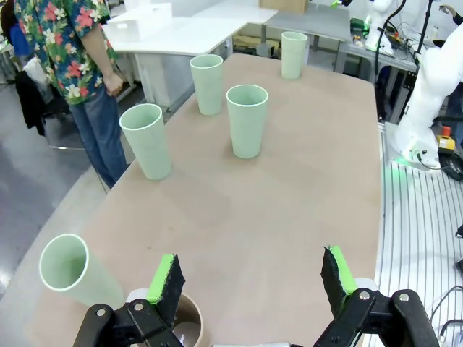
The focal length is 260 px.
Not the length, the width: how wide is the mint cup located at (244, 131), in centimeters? Looks like 7.5cm.
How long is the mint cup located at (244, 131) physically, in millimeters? It's 174mm long.
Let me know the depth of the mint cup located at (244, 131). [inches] It's roughly 22.0in from the lens.
